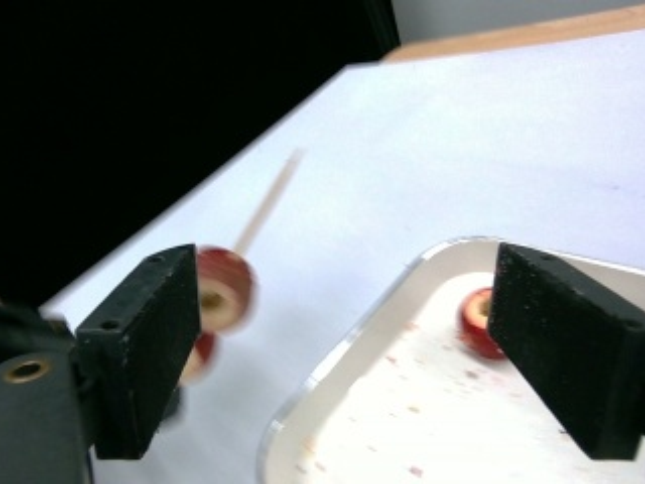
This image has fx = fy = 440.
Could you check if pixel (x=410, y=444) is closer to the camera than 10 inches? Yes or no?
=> Yes.
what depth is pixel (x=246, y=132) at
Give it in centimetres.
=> About 133.1 centimetres from the camera.
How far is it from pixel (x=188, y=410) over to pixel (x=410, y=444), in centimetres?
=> Estimated: 12.9 centimetres.
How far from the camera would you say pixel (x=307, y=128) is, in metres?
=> The depth is 0.482 metres.
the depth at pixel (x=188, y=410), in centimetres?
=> Pixel (x=188, y=410) sits about 23.8 centimetres away.
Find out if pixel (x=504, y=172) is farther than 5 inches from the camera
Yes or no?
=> Yes.
